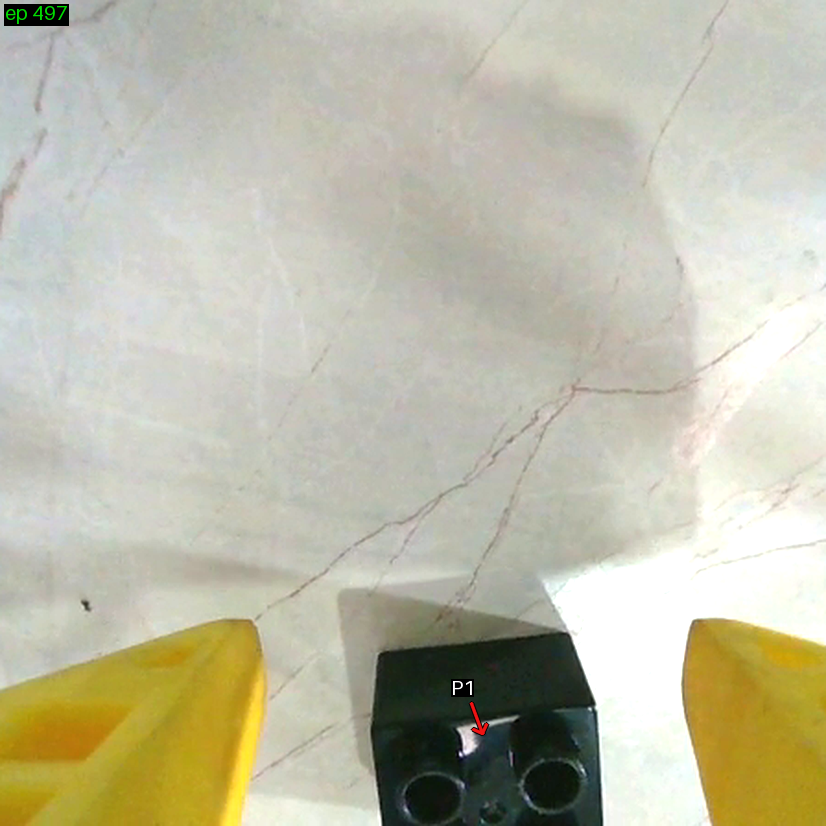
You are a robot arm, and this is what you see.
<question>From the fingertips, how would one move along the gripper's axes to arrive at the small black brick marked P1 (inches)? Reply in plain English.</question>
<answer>0.1 inches to the right, 0.6 inches down and 0.0 inches forward to reach the small black brick marked P1.</answer>
